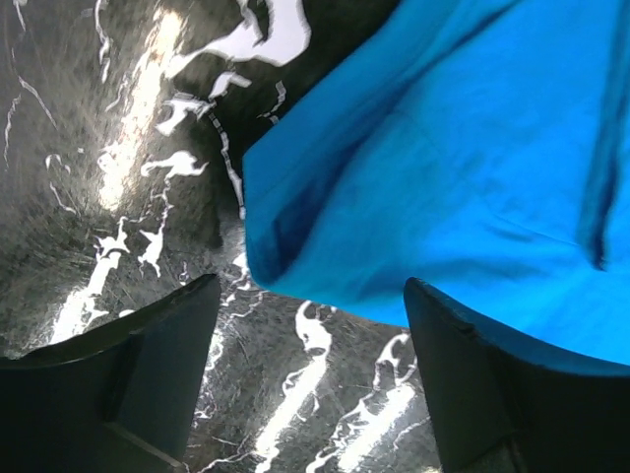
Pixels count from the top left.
Of pixel (486, 246) and pixel (457, 98), the camera is farther from pixel (486, 246).
Of the two, pixel (221, 408) and pixel (198, 190), the farther is pixel (221, 408).
The photo places pixel (180, 228) at a depth of 16 cm.
Subtracting the depth of pixel (534, 412) from that of pixel (168, 420) gives 4 cm.
The real-world distance between pixel (221, 408) and pixel (198, 190) is approximately 13 cm.
